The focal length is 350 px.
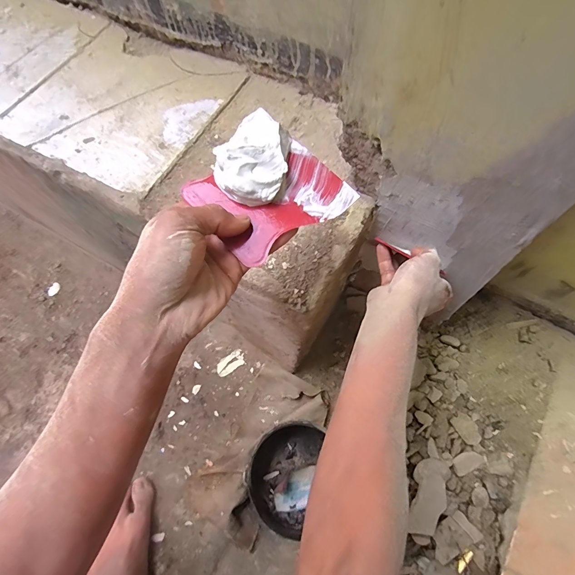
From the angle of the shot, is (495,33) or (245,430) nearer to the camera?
(495,33)

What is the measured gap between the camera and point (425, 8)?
10.61 inches

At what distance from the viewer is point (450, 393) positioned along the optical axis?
66.9cm

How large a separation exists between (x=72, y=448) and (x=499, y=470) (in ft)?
2.247

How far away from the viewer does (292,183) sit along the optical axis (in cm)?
30.1

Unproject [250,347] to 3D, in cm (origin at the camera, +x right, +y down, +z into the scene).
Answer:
(-7.4, 12.1, 69.8)

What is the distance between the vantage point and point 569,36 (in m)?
0.245

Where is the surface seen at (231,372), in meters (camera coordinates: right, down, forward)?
(-0.111, 0.167, 0.687)

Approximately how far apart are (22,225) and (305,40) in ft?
2.649

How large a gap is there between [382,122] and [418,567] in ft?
2.277

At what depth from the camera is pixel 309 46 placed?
490mm

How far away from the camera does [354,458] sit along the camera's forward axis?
0.328 metres

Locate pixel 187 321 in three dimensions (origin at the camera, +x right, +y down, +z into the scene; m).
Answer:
(-0.072, 0.025, 0.251)

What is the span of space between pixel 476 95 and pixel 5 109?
68.5cm

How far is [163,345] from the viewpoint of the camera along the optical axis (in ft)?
0.813

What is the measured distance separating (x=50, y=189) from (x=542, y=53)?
0.682 m

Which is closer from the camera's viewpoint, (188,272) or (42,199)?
(188,272)

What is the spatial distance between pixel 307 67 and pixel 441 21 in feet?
0.957

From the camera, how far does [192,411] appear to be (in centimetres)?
65.6

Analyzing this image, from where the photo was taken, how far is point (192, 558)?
0.563 metres

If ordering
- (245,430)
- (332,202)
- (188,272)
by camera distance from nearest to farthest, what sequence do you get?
(188,272) → (332,202) → (245,430)

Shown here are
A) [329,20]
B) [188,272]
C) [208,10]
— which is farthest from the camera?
[208,10]

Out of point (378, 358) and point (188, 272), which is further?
point (378, 358)
